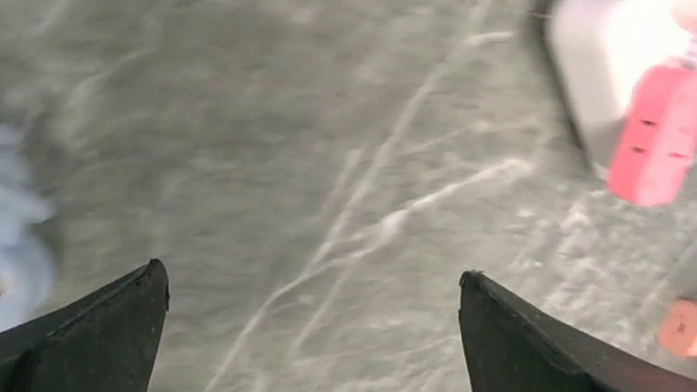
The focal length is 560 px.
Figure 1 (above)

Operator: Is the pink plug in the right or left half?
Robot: Right.
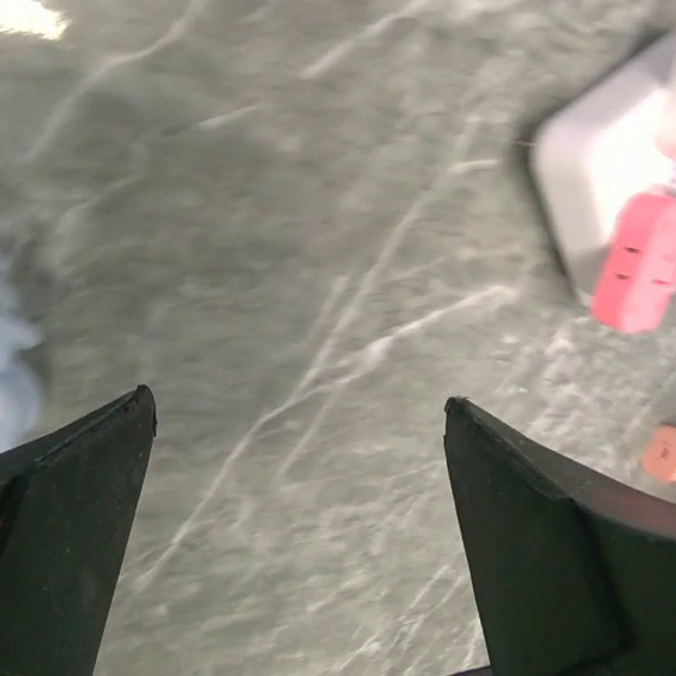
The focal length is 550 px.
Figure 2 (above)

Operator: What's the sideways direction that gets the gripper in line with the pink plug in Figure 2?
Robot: Right.
